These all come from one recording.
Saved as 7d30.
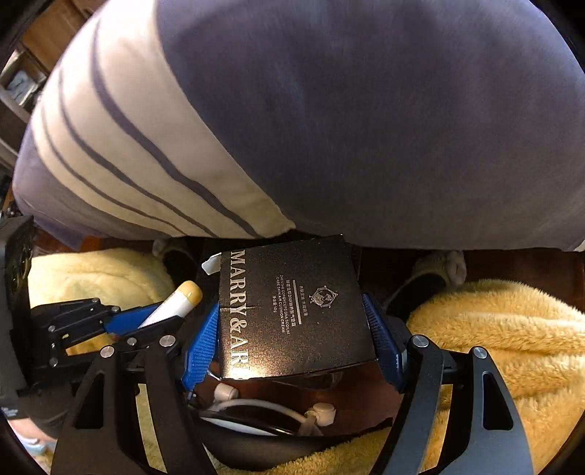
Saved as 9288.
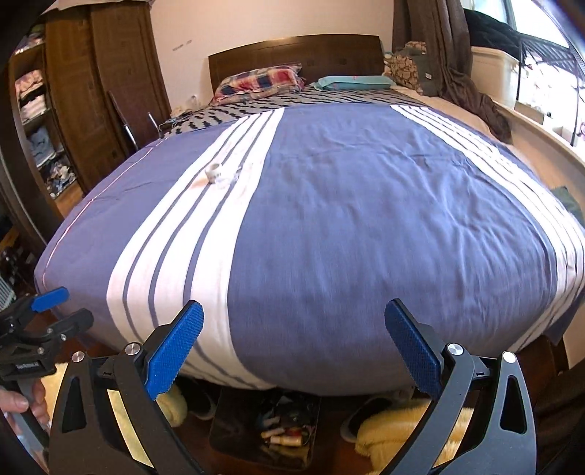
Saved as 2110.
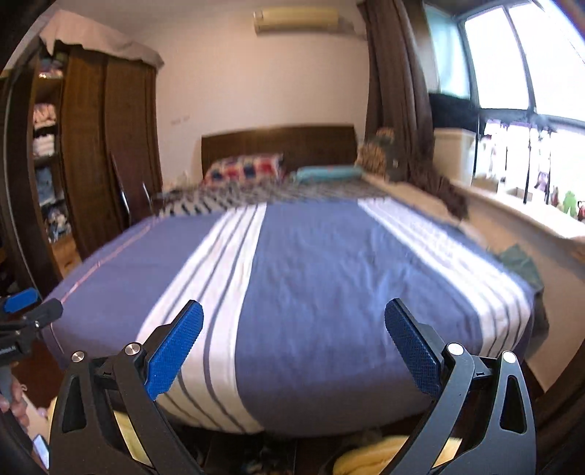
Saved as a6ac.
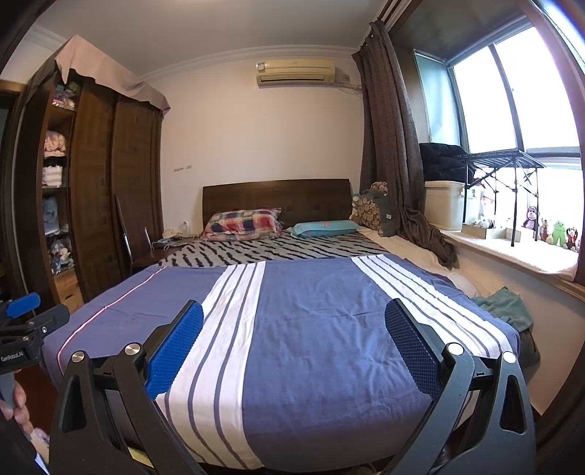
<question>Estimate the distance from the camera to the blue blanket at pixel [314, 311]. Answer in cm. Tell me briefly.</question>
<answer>The blue blanket at pixel [314, 311] sits 65.2cm from the camera.</answer>
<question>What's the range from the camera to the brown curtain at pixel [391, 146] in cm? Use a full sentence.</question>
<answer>Looking through the camera, the brown curtain at pixel [391, 146] is about 149.5cm away.</answer>
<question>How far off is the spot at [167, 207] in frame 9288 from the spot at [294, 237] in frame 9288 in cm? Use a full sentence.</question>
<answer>Going straight from the spot at [294, 237] in frame 9288 to the spot at [167, 207] in frame 9288 covers 25.2cm.</answer>
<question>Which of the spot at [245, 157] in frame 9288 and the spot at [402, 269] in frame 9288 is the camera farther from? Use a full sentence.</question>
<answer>For the spot at [245, 157] in frame 9288 versus the spot at [402, 269] in frame 9288, the deeper object is the spot at [245, 157] in frame 9288.</answer>
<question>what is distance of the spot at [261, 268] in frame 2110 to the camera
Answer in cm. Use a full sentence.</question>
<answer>From where the picture was taken, the spot at [261, 268] in frame 2110 is about 54.3cm away.</answer>
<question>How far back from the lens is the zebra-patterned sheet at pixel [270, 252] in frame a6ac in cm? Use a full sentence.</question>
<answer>The distance from the camera to the zebra-patterned sheet at pixel [270, 252] in frame a6ac comes out to 140.6cm.</answer>
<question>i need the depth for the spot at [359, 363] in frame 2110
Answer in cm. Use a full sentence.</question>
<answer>From the look of it, the spot at [359, 363] in frame 2110 is 29.0cm from the camera.</answer>
